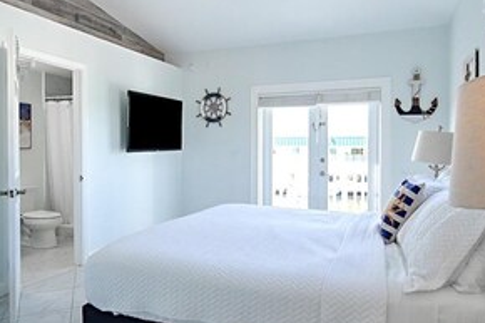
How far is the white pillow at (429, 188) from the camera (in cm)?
222.7
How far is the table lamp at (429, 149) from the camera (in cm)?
257.6
